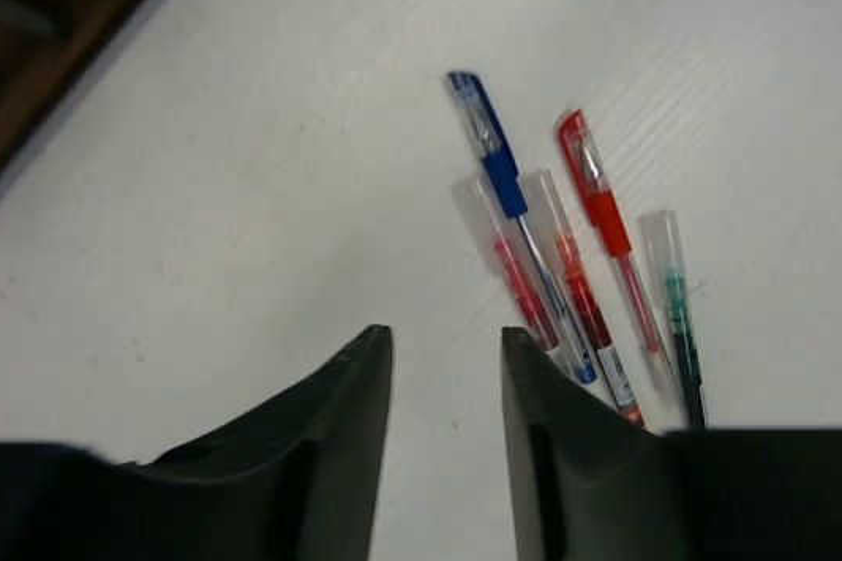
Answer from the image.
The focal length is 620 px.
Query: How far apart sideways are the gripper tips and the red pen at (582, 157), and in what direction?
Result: Right 5.4 centimeters
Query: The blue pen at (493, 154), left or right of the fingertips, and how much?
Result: Right 1.6 centimeters
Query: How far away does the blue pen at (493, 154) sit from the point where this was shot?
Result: 25.8 centimeters
